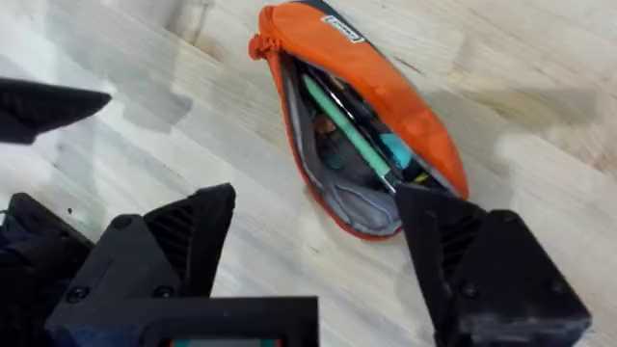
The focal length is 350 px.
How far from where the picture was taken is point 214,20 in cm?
37.4

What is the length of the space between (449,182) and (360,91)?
0.096 m

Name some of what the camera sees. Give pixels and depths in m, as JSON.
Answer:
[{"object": "bag", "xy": [362, 130], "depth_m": 0.313}, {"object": "mint-green pen", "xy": [343, 125], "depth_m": 0.313}]

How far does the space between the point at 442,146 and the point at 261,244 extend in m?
0.228

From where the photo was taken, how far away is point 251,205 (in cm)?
39.3

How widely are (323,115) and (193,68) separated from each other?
6.44 inches

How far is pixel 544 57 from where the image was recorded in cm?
30.2

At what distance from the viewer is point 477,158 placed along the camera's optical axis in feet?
1.073

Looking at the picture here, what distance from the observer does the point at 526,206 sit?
32.2 cm

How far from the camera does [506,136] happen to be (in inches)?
12.53

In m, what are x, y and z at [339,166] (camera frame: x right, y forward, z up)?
(0.026, 0.341, 0.002)

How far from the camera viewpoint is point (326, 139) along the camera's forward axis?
34.1cm

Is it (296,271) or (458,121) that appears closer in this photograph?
(458,121)

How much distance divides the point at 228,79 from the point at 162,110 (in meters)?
0.091

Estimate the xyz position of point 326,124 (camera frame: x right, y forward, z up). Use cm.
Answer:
(1.3, 33.5, 4.2)

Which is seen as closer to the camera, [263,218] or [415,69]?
[415,69]

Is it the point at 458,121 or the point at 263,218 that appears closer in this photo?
the point at 458,121

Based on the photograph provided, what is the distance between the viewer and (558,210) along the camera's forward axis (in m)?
0.316
